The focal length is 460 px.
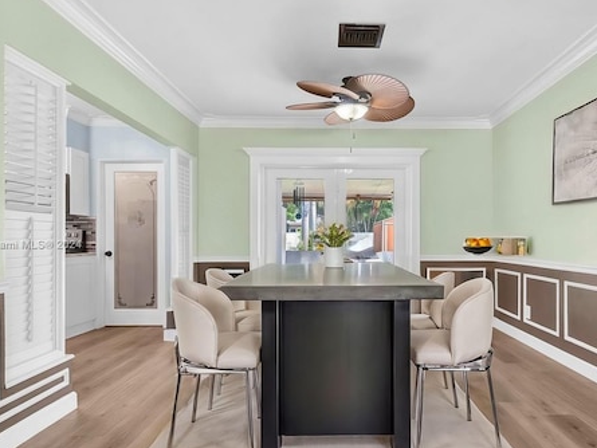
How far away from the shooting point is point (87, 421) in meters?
2.81

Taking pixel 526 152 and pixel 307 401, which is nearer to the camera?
pixel 307 401

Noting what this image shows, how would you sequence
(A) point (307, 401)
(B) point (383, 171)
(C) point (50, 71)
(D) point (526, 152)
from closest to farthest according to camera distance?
(A) point (307, 401) < (C) point (50, 71) < (D) point (526, 152) < (B) point (383, 171)

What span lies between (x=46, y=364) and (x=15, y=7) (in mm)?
1973

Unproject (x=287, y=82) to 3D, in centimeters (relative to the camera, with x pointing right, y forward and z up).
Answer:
(-9, 445, 134)

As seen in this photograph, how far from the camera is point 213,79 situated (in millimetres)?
4512

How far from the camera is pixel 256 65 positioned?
4063 mm

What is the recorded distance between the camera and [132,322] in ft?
19.1

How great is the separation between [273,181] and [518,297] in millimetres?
3220

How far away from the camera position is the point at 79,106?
5.25 meters

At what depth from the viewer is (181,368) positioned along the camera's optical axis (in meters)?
2.30

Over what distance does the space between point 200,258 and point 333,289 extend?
4108mm

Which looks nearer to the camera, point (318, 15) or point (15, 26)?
point (15, 26)

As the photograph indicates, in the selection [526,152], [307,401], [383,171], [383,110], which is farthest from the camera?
[383,171]

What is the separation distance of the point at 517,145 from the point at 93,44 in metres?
4.10

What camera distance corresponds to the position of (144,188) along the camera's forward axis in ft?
19.2

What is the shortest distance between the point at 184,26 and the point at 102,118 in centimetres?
283

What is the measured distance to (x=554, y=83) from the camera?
4023 mm

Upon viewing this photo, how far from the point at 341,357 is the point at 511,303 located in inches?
129

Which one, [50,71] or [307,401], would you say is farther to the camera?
[50,71]

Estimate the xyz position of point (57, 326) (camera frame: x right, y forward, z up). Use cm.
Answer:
(-147, 294, -64)

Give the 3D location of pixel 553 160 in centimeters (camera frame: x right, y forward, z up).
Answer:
(231, 399, 58)

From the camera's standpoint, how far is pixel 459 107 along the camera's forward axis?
5.19m
